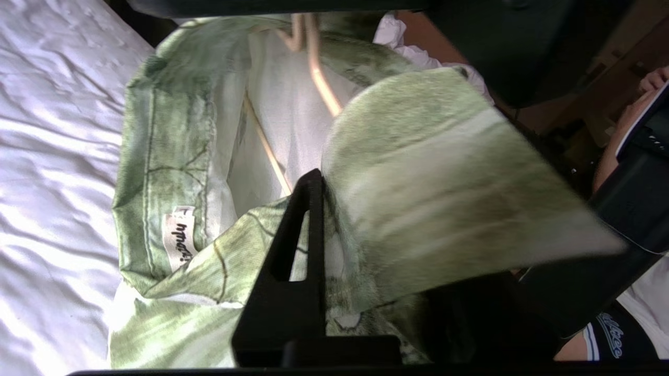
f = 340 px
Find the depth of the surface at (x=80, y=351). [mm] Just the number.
351
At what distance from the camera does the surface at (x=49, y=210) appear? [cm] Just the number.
43.7
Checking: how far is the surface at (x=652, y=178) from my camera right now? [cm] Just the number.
28.3
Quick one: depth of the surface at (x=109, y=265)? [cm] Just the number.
42.3
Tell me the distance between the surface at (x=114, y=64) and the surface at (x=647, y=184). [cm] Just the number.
86.7
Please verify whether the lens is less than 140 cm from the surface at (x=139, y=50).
yes
